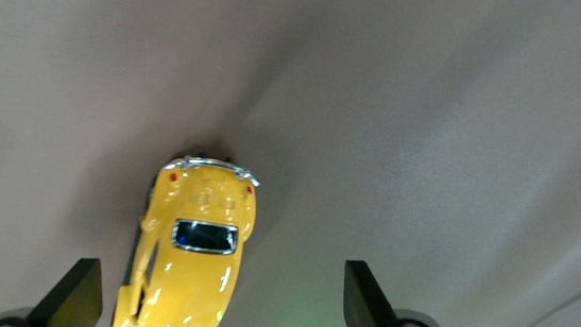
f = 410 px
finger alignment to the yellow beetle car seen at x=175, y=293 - left by 1.9 centimetres and down by 0.8 centimetres
